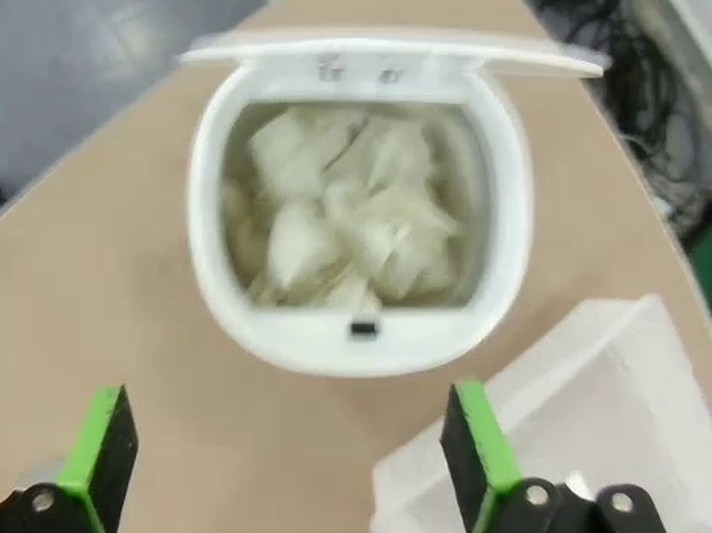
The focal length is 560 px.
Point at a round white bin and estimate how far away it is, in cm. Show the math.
Location: (431, 77)
Opposite edges: (189, 205), (532, 200)
Span in the image = √((532 − 189)² + (205 − 200)²) = 343 px
True span ≈ 13.5 cm
Distance from the camera = focal length × true span / span in the image = 560 × 13.5 / 343 = 22.0 cm
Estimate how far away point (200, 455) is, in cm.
34.6
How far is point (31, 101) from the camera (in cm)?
118.8
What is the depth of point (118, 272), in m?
0.34
